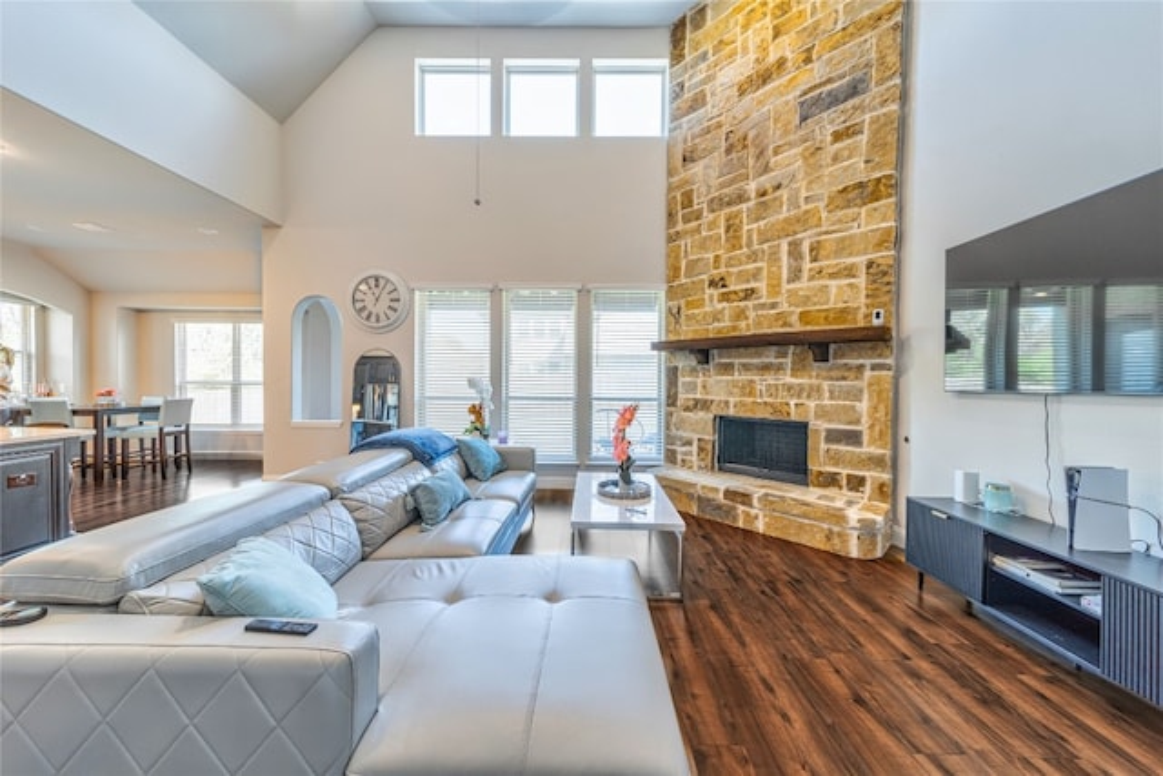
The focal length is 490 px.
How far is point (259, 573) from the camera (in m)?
1.323
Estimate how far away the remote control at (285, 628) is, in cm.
109.6
